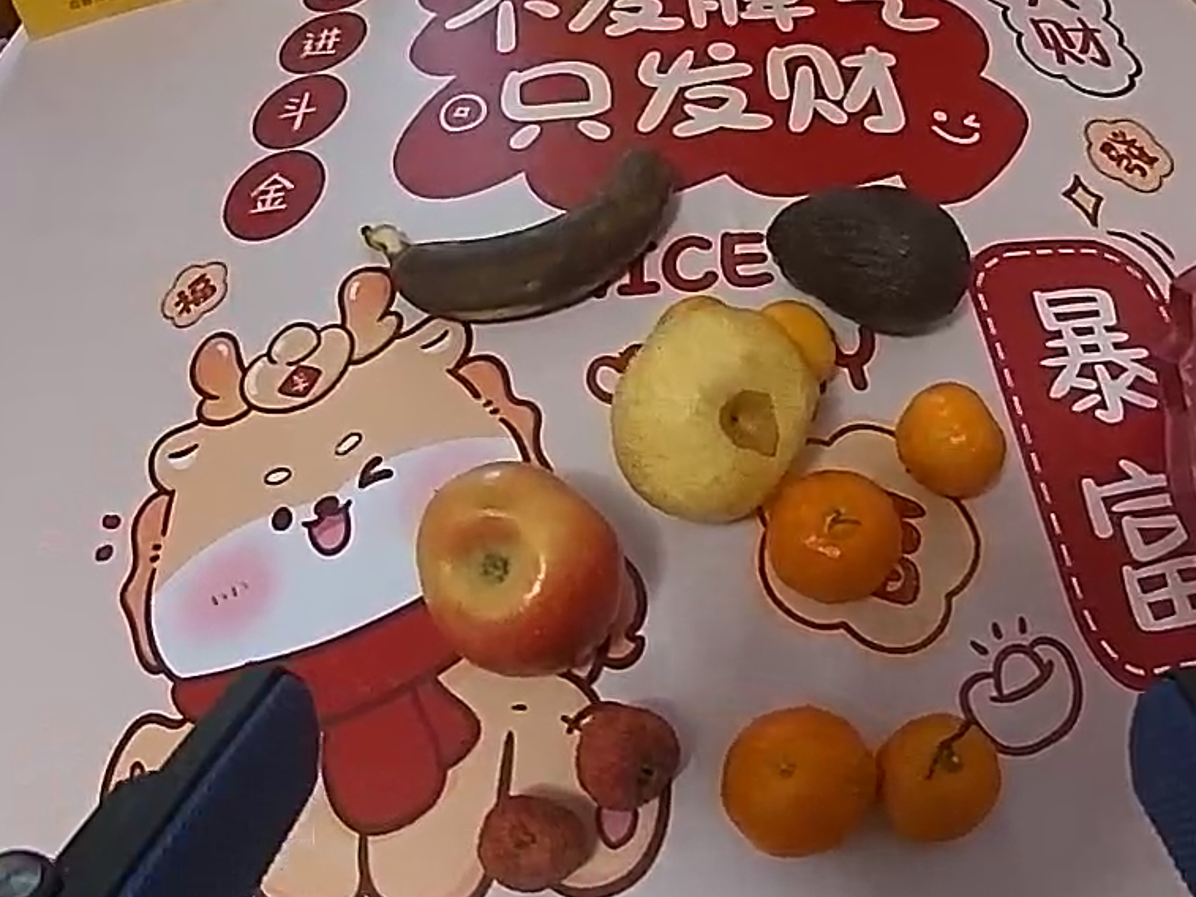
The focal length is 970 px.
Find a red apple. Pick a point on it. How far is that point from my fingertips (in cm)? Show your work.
Where the fingertips would meet: pixel (711, 652), depth ≈ 13.1 cm
Red apple: pixel (519, 566), depth ≈ 28.1 cm
Forward = object depth − fingertip depth = 28.1 − 13.1 = 15.0 cm
Right of the fingertips ≈ -5.7 cm
Down from the fingertips ≈ 1.4 cm
Straight-line distance = √(forward² + right² + down²) = √(15.0² + (-5.7)² + 1.4²) = 16.1 cm
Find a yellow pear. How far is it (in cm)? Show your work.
Location: (713, 408)
Edge pixels: (646, 501), (777, 323)
Apparent span = √((777 − 646)² + (501 − 323)²) = 221 px
Real span ≈ 7.2 cm
Depth = focal length × real span / apparent span = 970 × 7.2 / 221 = 31.6 cm
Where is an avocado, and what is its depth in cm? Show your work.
Location: (871, 262)
Edge pixels: (787, 207), (962, 299)
Apparent span = √((962 − 787)² + (299 − 207)²) = 198 px
Real span ≈ 7.8 cm
Depth = focal length × real span / apparent span = 970 × 7.8 / 198 = 38.2 cm
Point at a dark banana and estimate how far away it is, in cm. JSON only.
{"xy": [547, 266], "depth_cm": 38.2}
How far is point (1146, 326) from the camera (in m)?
0.396
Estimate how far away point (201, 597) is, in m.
0.325
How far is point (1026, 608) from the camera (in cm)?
32.5
